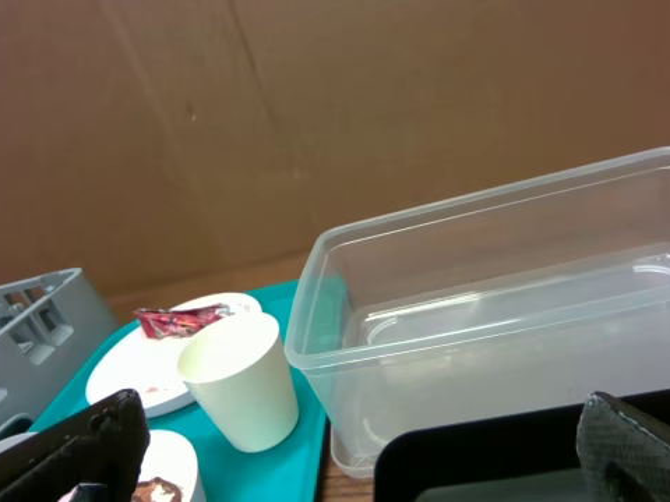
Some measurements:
Q1. Am I right that point (140, 268) is closer to the camera than point (186, 59), or not?
A1. no

Q2. Let me know the depth of point (95, 49).
A2. It's 571 mm away.

Q3. Of point (443, 426) and point (291, 278), which one is farther from the camera?
A3. Point (291, 278), by depth.

Q4. Please tell me the depth of point (514, 188) as seen from the camera.
A4. Point (514, 188) sits about 377 mm away.

